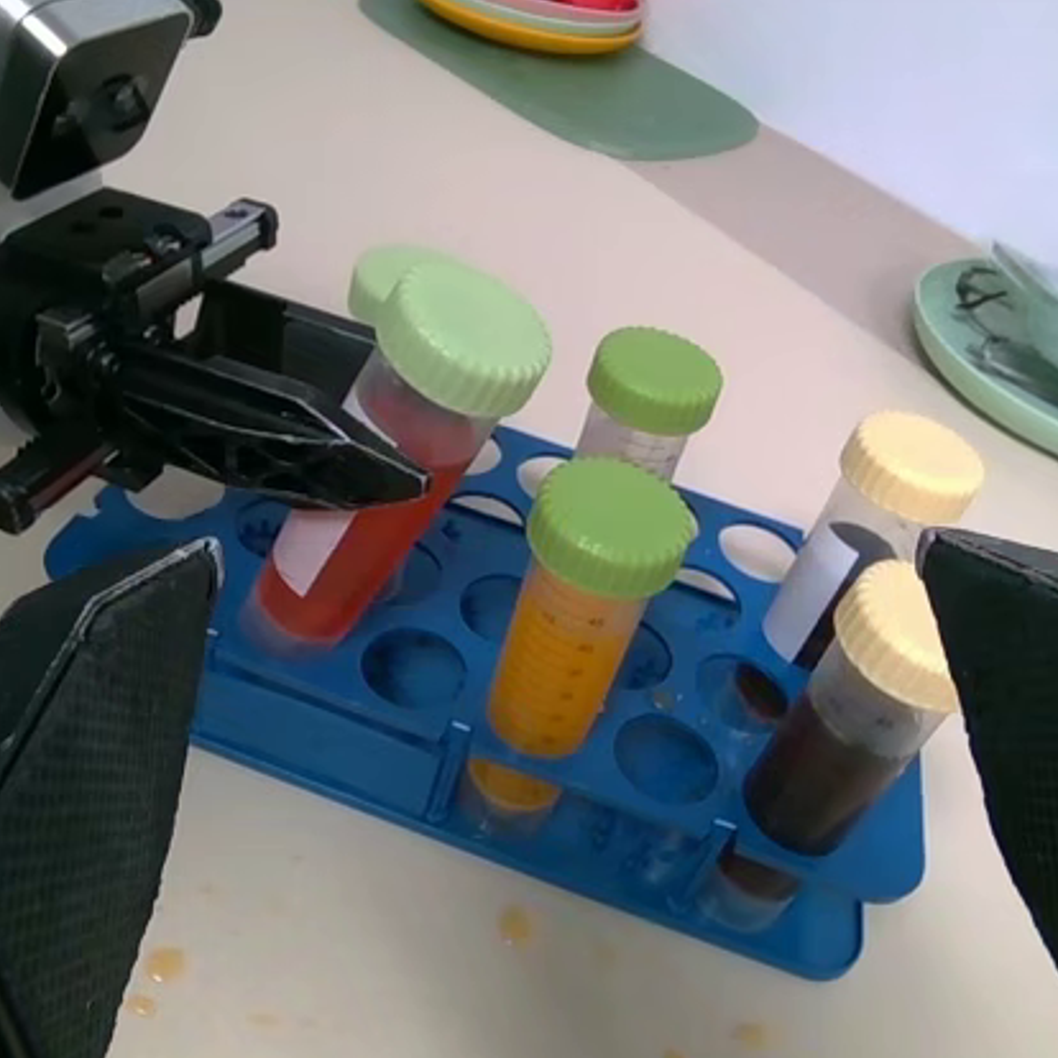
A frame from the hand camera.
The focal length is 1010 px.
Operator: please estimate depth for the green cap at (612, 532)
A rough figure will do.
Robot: 21 centimeters
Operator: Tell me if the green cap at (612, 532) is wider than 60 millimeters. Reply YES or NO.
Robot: NO
